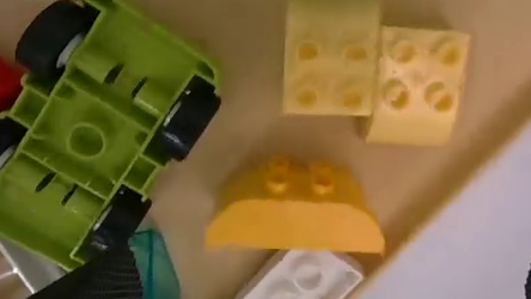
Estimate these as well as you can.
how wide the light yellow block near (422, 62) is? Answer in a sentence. Side to side, the width of the light yellow block near (422, 62) is about 32 mm.
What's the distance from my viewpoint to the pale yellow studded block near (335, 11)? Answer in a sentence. The depth of the pale yellow studded block near (335, 11) is 171 mm.
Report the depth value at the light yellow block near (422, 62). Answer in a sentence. From where the picture was taken, the light yellow block near (422, 62) is about 176 mm away.
